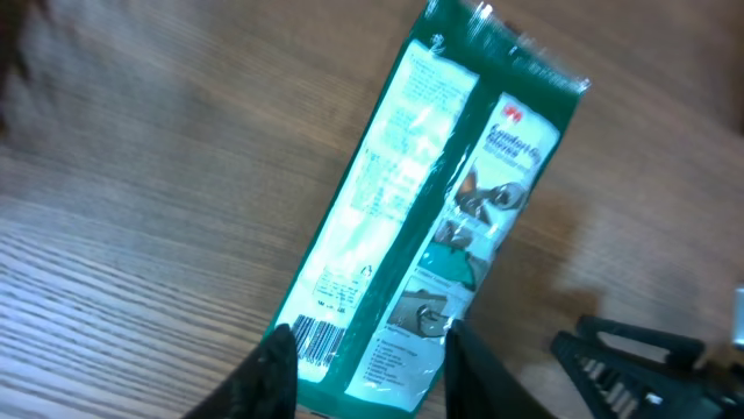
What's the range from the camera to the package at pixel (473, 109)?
26.1 cm
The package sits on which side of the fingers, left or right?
right
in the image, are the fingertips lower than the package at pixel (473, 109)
yes
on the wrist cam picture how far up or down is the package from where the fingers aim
up: 2.0 cm
